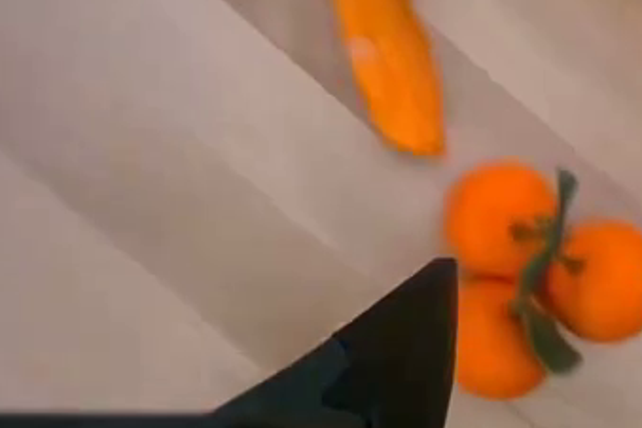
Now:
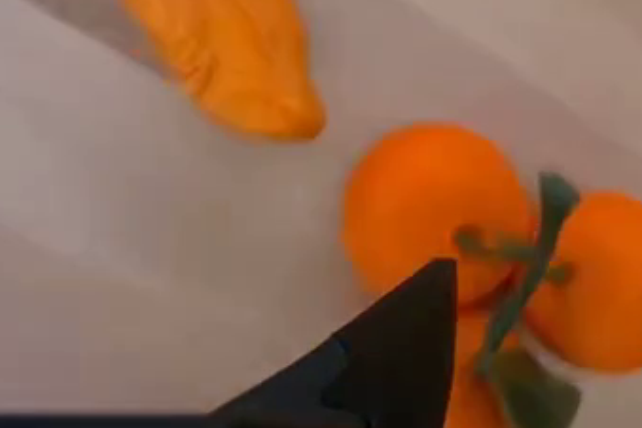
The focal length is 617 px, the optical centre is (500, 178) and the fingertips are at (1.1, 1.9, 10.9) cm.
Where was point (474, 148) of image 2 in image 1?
[536, 182]
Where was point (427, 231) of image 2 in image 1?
[494, 225]
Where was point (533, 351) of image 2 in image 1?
[547, 317]
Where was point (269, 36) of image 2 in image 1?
[425, 98]
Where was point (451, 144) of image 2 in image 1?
[519, 173]
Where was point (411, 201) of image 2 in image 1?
[491, 206]
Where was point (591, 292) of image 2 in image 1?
[596, 280]
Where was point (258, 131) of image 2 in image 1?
[410, 148]
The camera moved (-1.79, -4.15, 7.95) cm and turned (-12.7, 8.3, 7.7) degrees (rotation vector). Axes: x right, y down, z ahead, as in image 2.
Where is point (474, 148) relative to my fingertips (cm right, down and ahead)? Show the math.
Match in image 1: (536, 182)
Lens distortion: small
With the camera's turn undone = (536, 182) rotated by (12.7, -8.3, -7.7) degrees = (437, 44)
Disparity in y = 44 − 148 = -104 px
Pixels from centre = 44 − 178 = -134 px
Depth = (focal length × move down − pixels from centre × move ahead) / disparity = (617 × (-4.15) − (-134) × 7.95) / (-104) = (-2560.55 − (-1065.3)) / (-104) = -1495.25 / (-104) = 14.4 cm
Right of the camera = (x − centre x) × depth / focal length = (474 − 500) × 14.4 / 617 = -0.6 cm
Down from the camera = (y − centre y) × depth / focal length = (148 − 178) × 14.4 / 617 = -0.7 cm
From the fingertips = (right, down, depth) − fingertips = (-0.6, -0.7, 14.4) − (1.1, 1.9, 10.9) = (-1.7, -2.6, 3.5) cm
Would closing now pinch that exact spot? no
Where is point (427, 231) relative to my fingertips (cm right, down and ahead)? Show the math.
Match in image 1: (494, 225)
Lens distortion: small
With the camera's turn undone = (494, 225) rotated by (12.7, -8.3, -7.7) degrees = (401, 94)
Disparity in y = 94 − 231 = -137 px
Pixels from centre = 94 − 178 = -84 px
Depth = (focal length × move down − pixels from centre × move ahead) / disparity = (617 × (-4.15) − (-84) × 7.95) / (-137) = (-2560.55 − (-667.8)) / (-137) = -1892.75 / (-137) = 13.8 cm
Right of the camera = (x − centre x) × depth / focal length = (427 − 500) × 13.8 / 617 = -1.6 cm
Down from the camera = (y − centre y) × depth / focal length = (231 − 178) × 13.8 / 617 = 1.2 cm
From the fingertips = (right, down, depth) − fingertips = (-1.6, 1.2, 13.8) − (1.1, 1.9, 10.9) = (-2.7, -0.7, 2.9) cm
Would closing now pinch that exact spot? no
